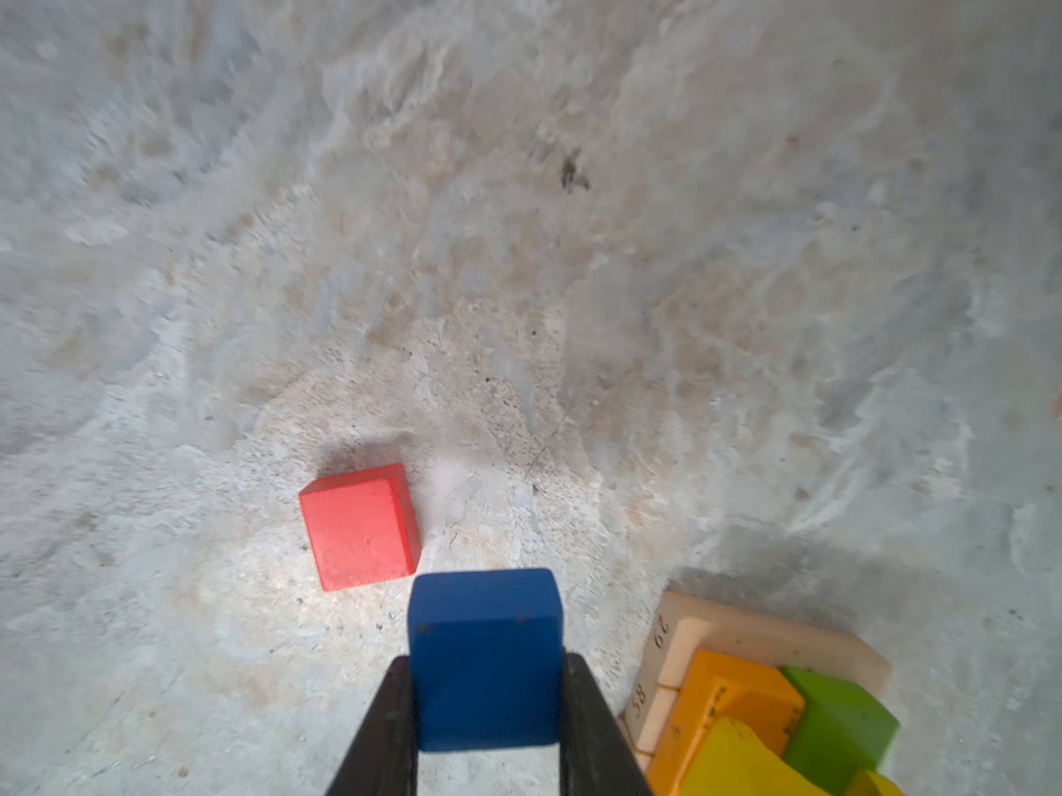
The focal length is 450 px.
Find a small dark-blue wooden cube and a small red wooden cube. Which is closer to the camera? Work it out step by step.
Small dark-blue wooden cube: pixel (487, 660), depth: about 8.7 cm
Small red wooden cube: pixel (358, 528), depth: about 13.7 cm
Depths: 8.7 < 13.7
Closer to the camera: small dark-blue wooden cube
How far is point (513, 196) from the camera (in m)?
0.134
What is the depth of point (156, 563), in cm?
15.3
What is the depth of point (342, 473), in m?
0.149
